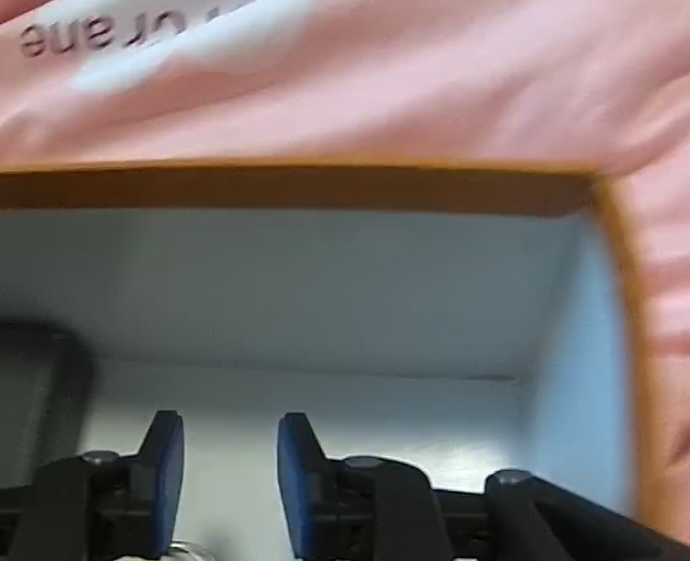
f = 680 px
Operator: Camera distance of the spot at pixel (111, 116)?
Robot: About 29.1 centimetres.
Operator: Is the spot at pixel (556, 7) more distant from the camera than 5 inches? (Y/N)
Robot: Y.
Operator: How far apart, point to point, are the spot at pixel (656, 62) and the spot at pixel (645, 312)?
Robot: About 17.8 centimetres.
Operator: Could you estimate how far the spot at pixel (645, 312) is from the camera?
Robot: About 12.5 centimetres.
